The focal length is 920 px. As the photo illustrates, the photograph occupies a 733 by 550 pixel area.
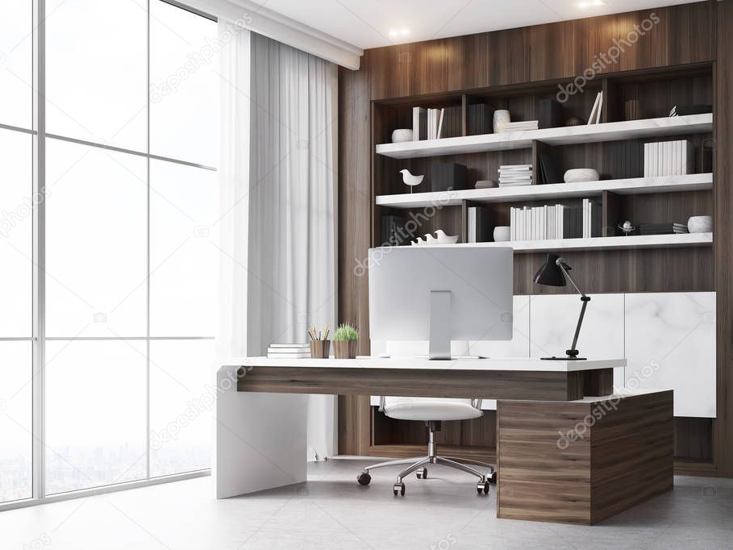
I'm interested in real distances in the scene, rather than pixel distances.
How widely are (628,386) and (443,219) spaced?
193cm

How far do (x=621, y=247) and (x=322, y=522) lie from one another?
119 inches

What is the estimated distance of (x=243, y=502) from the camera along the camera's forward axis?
4665 mm

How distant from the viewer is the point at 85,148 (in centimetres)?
519

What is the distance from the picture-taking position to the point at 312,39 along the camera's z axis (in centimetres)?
654

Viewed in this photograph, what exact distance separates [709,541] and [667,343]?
217 centimetres

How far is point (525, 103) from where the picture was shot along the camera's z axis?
6.77 meters

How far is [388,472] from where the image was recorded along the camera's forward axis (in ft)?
18.9

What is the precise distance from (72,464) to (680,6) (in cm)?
480

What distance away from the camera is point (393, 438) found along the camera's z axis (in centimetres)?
701

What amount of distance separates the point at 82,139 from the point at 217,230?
104 cm

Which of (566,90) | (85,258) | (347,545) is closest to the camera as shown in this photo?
(347,545)

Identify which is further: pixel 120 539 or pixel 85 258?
pixel 85 258

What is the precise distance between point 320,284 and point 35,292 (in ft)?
8.21

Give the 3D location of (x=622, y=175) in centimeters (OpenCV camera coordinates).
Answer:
(173, -68, 623)

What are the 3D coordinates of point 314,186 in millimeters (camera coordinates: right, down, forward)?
(-388, -653, 6783)

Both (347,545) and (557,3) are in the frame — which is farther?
(557,3)

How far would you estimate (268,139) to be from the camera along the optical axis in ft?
20.8

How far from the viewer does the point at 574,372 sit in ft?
13.8

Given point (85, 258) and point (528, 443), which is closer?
point (528, 443)

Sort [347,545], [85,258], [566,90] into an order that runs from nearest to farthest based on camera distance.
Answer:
[347,545] → [85,258] → [566,90]

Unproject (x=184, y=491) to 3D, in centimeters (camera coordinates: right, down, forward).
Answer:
(-101, 119, 505)

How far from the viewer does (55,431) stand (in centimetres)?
563
